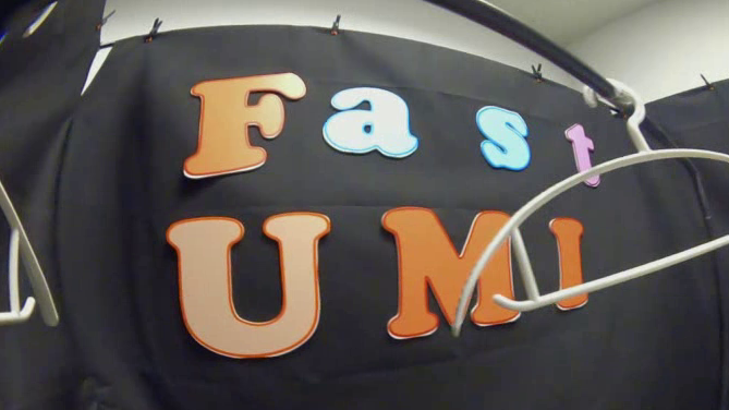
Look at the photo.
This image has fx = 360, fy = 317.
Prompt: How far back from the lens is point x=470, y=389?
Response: About 62.5 cm.

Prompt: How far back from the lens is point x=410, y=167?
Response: About 78.8 cm.

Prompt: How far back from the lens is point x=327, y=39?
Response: About 91.6 cm.

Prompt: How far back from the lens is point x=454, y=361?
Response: About 64.4 cm.

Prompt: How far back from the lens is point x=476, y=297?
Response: About 69.3 cm.

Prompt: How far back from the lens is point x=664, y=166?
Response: About 102.2 cm.

